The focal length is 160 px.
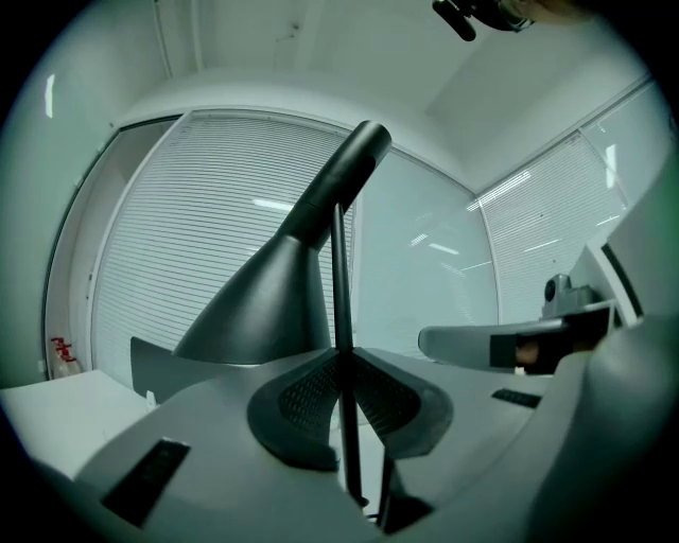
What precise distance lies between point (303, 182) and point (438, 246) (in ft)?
2.70

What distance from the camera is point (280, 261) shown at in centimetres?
11.9

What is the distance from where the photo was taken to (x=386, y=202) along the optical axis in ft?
2.68

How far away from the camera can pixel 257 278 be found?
110 millimetres

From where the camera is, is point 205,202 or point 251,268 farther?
point 205,202

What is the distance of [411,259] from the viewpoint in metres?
0.78

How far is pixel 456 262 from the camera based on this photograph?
2.923ft

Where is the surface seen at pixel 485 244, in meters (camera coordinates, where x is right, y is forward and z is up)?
(1.221, 1.081, 0.226)

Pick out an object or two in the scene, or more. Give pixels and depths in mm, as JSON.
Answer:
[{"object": "shade", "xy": [265, 309], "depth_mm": 100}]

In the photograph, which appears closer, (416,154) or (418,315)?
(418,315)

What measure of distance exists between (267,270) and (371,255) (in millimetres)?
631

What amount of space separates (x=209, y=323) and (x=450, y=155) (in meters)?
2.07

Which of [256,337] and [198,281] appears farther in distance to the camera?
[198,281]

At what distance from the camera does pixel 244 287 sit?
0.11 meters

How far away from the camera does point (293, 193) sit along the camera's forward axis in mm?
664

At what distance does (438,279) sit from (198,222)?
1.18 m

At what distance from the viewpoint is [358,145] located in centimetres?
13.2

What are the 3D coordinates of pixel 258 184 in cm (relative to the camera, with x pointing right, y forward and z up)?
(-37.4, 62.3, 39.3)
